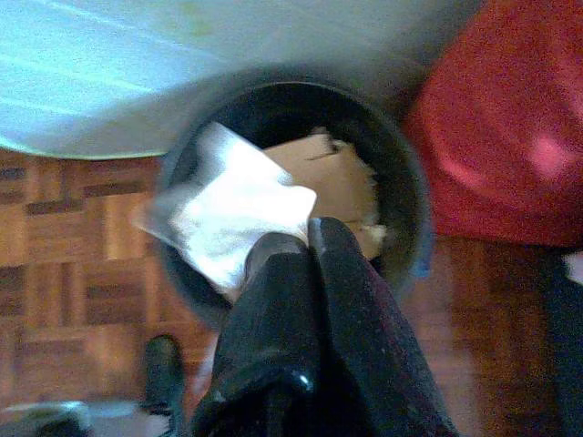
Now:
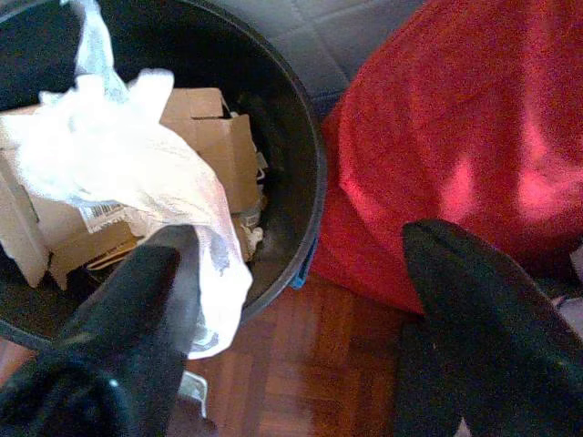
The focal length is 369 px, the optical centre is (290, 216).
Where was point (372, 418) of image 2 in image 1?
[528, 349]
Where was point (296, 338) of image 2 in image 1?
[437, 290]
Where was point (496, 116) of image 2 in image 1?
[548, 102]
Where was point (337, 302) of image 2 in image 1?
[467, 253]
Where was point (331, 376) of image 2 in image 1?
[477, 317]
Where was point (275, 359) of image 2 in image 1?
[422, 311]
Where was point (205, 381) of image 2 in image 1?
hidden
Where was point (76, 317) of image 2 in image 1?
on the gripper
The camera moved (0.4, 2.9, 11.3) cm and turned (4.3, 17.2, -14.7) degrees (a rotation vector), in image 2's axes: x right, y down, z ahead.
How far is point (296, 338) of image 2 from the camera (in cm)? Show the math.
Match in image 1: (437, 290)
Lens distortion: small
Corrected for the turn = (437, 290) rotated by (-4.3, -17.2, 14.7) degrees = (296, 334)
Disparity in y = 334 - 338 = -4 px, too small to triangulate
Depth: about 60.7 cm
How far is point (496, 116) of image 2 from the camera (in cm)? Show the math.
Match in image 1: (548, 102)
Lens distortion: small
Corrected for the turn = (548, 102) rotated by (-4.3, -17.2, 14.7) degrees = (420, 191)
Disparity in x = 420 - 496 = -76 px
Pixels from centre = 420 - 290 = 130 px
Depth = (focal length * move right - pixels from centre * move ahead) / disparity = (369 * 0.4 - 130 * 11.3) / (-76) = (147.6 - 1469) / (-76) = -1321.4 / (-76) = 17.4 cm
